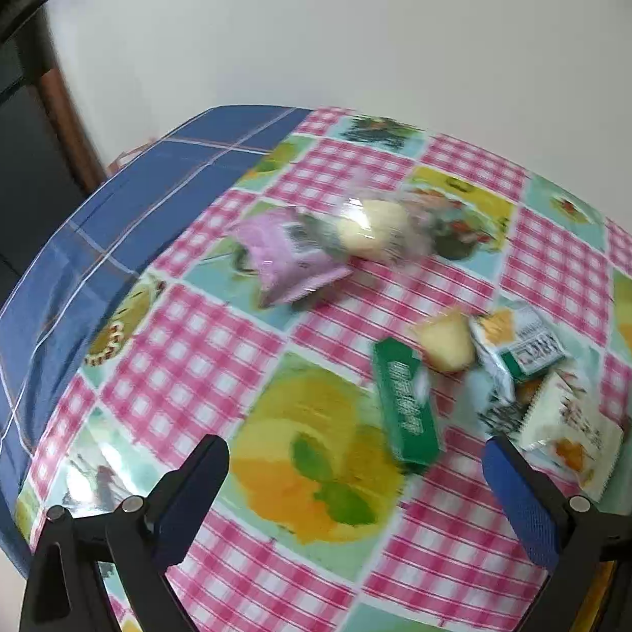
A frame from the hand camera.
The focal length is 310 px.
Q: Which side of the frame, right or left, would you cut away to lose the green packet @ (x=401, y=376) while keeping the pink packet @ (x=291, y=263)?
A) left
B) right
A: B
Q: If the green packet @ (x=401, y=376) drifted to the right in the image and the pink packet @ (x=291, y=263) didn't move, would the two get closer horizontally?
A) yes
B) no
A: B
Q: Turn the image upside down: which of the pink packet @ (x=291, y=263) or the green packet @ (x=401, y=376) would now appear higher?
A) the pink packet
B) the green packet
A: B
